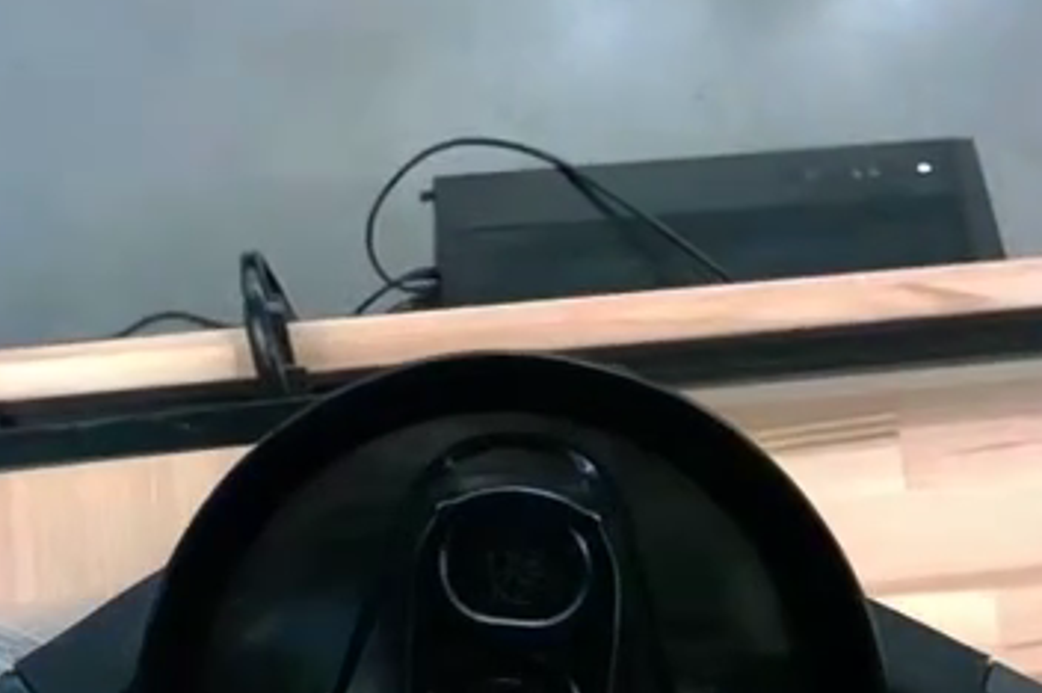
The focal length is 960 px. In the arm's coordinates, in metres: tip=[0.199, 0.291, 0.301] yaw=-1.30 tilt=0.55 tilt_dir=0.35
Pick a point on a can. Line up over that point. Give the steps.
Can: at (513, 664)
Going straight down, the gripper lands at: (473, 596)
Error right in the picture ≈ 0.002 m
Error up in the picture ≈ -0.006 m
Picture right, in the arm's axes = (cos(yaw), sin(yaw)) = (cos(-1.30), sin(-1.30)) = (0.267, -0.964)
Picture up, in the arm's axes = (-sin(yaw), cos(yaw)) = (0.964, 0.267)
Move = error right × picture right + error up × picture up = 0.002 × (0.267, -0.964) + (-0.006) × (0.964, 0.267) = (-0.005, -0.004) m
New position = tip + move = (0.199, 0.291) + (-0.005, -0.004) = (0.194, 0.287) m
Length of the move = √((-0.005)² + (-0.004)²) = 0.006 m
Lined up before moving (within 0.02 m)? 0.006 < 0.02, so yes
